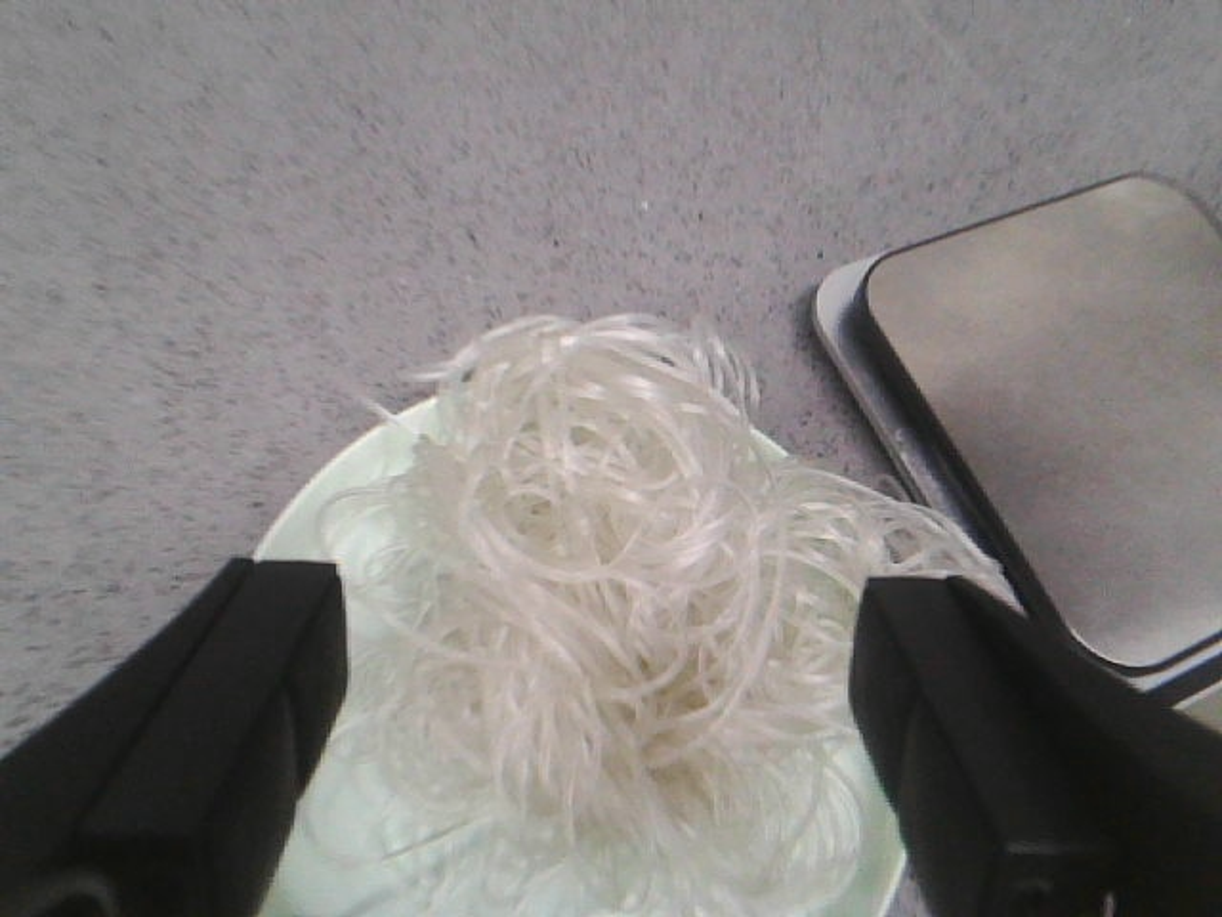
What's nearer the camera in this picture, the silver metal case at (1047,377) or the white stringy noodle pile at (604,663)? The white stringy noodle pile
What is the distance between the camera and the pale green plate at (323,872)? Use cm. About 23.1 cm
